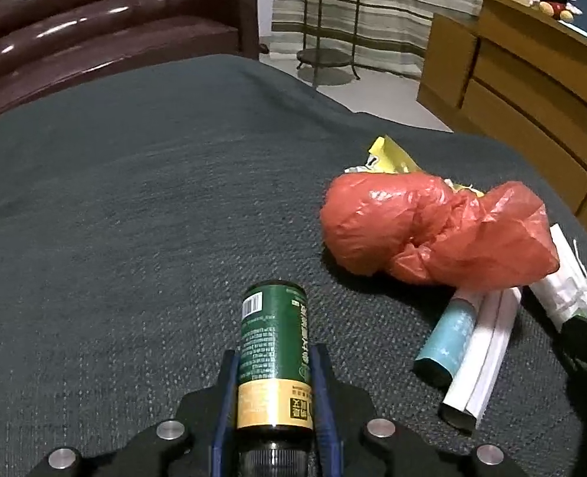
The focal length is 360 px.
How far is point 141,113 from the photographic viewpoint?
0.913ft

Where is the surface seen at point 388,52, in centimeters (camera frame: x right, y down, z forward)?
(51.0, -99.7, 170.4)

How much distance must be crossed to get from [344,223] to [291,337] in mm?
52

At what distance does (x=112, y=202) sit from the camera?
0.177 m

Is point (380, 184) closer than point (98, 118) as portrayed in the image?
Yes

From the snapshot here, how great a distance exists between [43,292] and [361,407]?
141mm

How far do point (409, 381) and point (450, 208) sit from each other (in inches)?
2.48

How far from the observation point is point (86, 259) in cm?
14.9

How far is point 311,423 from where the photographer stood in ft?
0.298

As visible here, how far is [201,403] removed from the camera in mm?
85

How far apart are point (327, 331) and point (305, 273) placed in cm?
2.9

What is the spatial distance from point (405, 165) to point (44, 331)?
0.187 meters

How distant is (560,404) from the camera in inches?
4.26

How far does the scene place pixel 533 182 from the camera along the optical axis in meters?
0.211

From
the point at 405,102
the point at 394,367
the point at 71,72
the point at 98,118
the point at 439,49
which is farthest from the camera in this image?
the point at 405,102

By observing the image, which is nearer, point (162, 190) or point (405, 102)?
point (162, 190)

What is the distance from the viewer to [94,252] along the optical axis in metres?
0.152

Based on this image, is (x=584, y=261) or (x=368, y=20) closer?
(x=584, y=261)

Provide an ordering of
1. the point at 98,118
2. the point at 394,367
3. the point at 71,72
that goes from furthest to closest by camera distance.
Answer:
the point at 71,72
the point at 98,118
the point at 394,367

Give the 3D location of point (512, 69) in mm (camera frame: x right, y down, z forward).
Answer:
(749, -594, 977)

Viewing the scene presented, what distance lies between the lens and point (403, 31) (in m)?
1.611

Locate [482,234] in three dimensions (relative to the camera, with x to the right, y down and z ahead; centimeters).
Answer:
(6.4, -0.3, 11.1)

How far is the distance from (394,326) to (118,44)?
1609 millimetres
